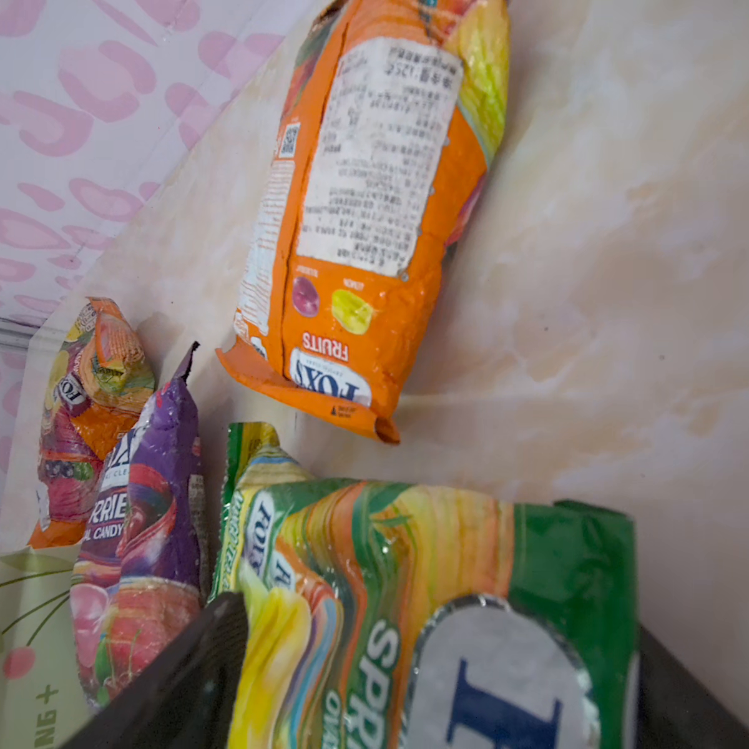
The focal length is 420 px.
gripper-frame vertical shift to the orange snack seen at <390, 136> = up: 0.09 metres
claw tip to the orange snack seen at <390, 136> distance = 0.12 metres
